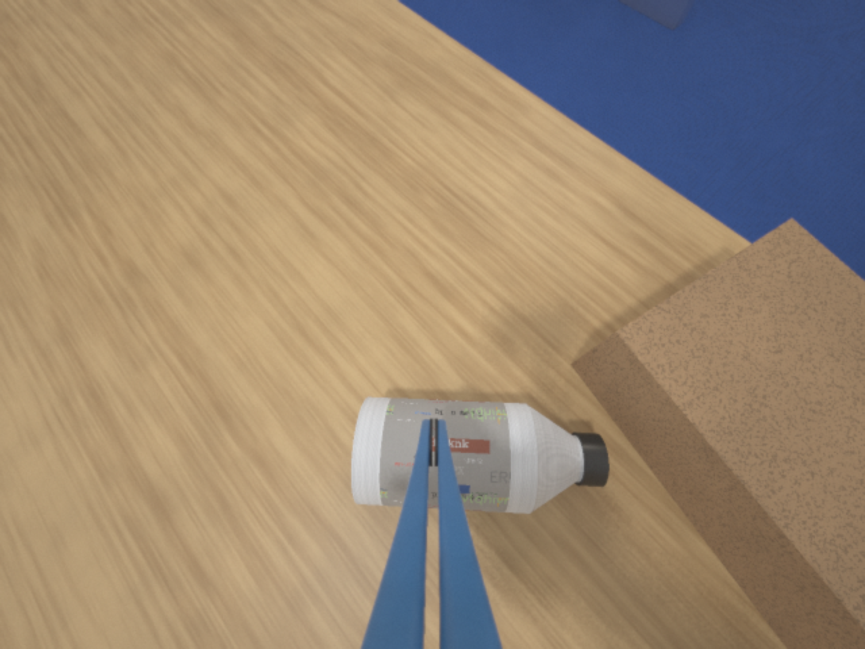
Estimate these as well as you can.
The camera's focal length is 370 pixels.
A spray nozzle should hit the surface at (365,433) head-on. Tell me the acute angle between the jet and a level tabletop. 76°
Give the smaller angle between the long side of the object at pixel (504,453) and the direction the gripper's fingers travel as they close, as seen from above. 2°
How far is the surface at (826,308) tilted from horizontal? 0°
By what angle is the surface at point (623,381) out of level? 90°
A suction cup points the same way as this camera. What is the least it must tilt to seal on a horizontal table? 20°
